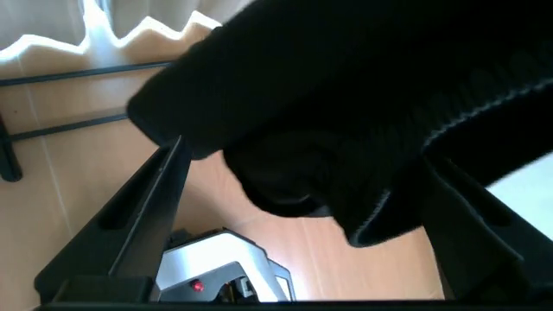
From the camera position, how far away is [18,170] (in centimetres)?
83.5

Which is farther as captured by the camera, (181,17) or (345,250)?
(345,250)

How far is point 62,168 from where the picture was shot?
89.2cm

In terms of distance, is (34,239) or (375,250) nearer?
(34,239)

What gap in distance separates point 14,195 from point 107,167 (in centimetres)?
25.2

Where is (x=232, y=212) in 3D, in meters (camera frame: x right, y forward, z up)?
(-0.166, 1.135, -0.224)

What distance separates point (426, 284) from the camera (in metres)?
1.623

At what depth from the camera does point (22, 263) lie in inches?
32.51

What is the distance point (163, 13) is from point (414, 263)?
5.658 ft

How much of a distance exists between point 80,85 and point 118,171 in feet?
1.018

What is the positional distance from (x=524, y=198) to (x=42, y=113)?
6.258 ft

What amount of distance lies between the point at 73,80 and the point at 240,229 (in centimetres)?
78.8

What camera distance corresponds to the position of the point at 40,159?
2.848 ft

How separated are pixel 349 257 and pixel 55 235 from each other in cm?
119.6

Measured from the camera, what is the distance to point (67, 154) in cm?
90.2

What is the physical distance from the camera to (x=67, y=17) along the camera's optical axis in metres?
0.781

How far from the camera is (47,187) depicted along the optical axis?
0.869 metres

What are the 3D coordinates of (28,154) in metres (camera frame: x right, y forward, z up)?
(-0.745, 0.857, 0.006)

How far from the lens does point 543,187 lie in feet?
3.864

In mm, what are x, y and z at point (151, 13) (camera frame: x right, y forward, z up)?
(-425, 982, 498)

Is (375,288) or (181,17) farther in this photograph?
(375,288)

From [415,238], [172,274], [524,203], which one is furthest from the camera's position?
[415,238]

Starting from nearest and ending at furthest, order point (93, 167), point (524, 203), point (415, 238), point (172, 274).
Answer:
point (172, 274) → point (93, 167) → point (524, 203) → point (415, 238)
